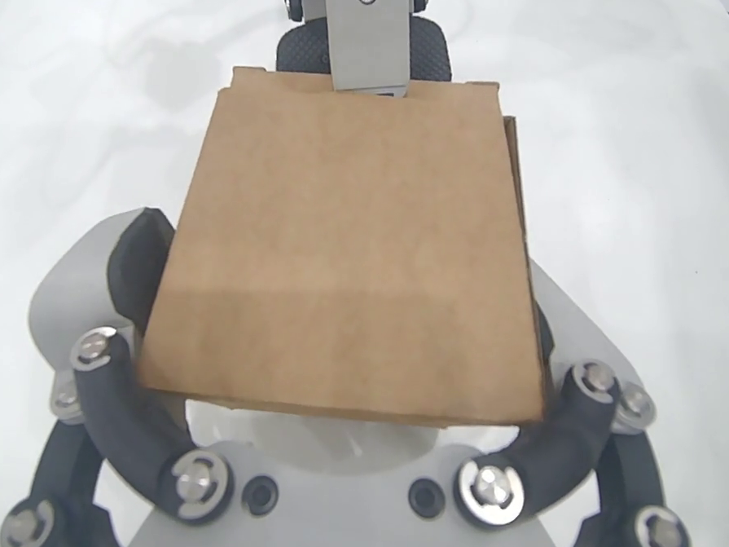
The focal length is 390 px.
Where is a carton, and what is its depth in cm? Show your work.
Pixel: (350, 257)
Edge pixels: (174, 236), (528, 258)
Span in the image = √((528 - 174)² + (258 - 236)²) = 355 px
Actual span ≈ 8.2 cm
Distance = focal length × actual span / span in the image = 390 × 8.2 / 355 = 9.0 cm
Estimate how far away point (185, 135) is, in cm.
20.2
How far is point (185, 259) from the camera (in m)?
0.09
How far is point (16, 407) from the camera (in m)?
0.14
